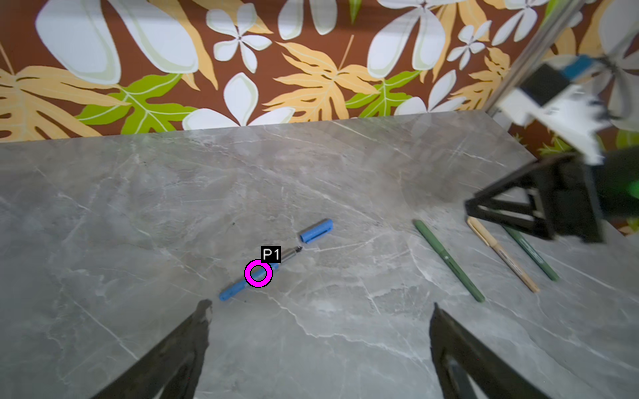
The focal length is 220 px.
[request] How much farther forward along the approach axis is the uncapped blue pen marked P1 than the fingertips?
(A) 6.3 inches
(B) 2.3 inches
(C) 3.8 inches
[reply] A
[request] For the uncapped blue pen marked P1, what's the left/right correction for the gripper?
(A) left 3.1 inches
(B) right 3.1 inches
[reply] A
